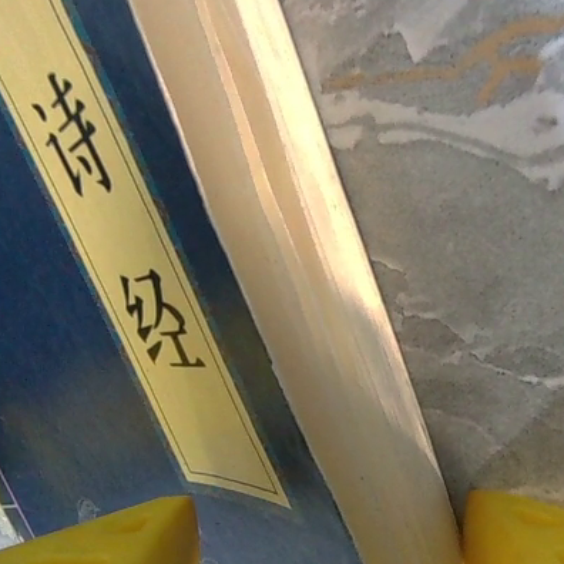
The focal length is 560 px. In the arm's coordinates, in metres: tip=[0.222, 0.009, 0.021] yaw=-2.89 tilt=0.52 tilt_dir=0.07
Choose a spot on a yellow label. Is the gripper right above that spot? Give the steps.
Yellow label: at (12, 9)
Going straight down, the gripper lands at: (331, 520)
Offset right in the image ~ -0.043 m
Offset up in the image ~ 0.079 m
Image right, in the arm's axes = (cos(yaw), sin(yaw)) = (cos(-2.89), sin(-2.89)) = (-0.969, -0.249)
Image up, in the arm's axes = (-sin(yaw), cos(yaw)) = (0.249, -0.969)
Move = offset right * image right + offset up * image up = -0.043 * (-0.969, -0.249) + 0.079 * (0.249, -0.969) = (0.061, -0.066) m
Goal = tip + move = (0.222, 0.009) + (0.061, -0.066) = (0.283, -0.057) m
Distance to move = sqrt(0.061**2 + (-0.066)**2) = 0.090 m
Lined up (within 0.02 m)? 0.090 >= 0.02, so no
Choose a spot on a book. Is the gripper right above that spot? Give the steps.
Book: at (116, 245)
Going straight down, the gripper lands at: (331, 520)
Offset right in the image ~ -0.030 m
Offset up in the image ~ 0.046 m
Image right, in the arm's axes = (cos(yaw), sin(yaw)) = (cos(-2.89), sin(-2.89)) = (-0.969, -0.249)
Image up, in the arm's axes = (-sin(yaw), cos(yaw)) = (0.249, -0.969)
Move = offset right * image right + offset up * image up = -0.030 * (-0.969, -0.249) + 0.046 * (0.249, -0.969) = (0.041, -0.037) m
Goal = tip + move = (0.222, 0.009) + (0.041, -0.037) = (0.263, -0.028) m
Distance to move = sqrt(0.041**2 + (-0.037)**2) = 0.055 m
Lined up (within 0.02 m)? 0.055 >= 0.02, so no
